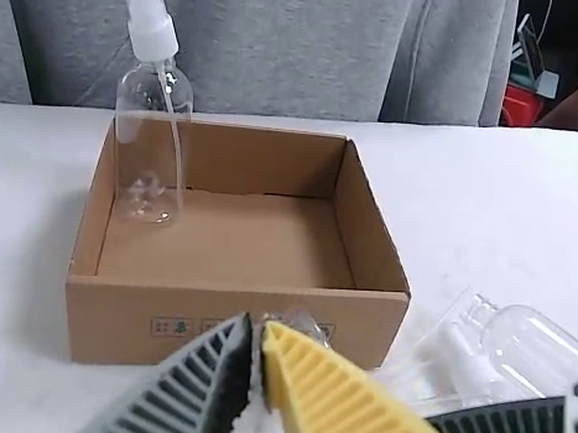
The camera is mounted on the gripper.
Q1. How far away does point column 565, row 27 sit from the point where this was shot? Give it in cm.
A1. 156 cm

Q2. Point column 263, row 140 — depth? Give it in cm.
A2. 36 cm

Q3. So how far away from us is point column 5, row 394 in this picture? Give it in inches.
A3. 9 in

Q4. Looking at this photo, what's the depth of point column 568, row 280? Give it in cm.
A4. 36 cm

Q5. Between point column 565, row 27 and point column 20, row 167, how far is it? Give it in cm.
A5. 161 cm

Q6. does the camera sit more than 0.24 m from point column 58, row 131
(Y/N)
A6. Y

